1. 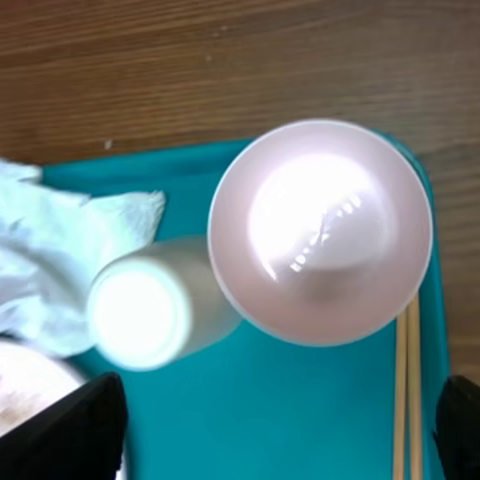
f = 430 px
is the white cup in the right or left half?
left

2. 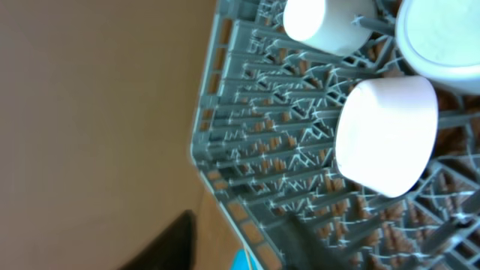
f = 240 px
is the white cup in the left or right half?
right

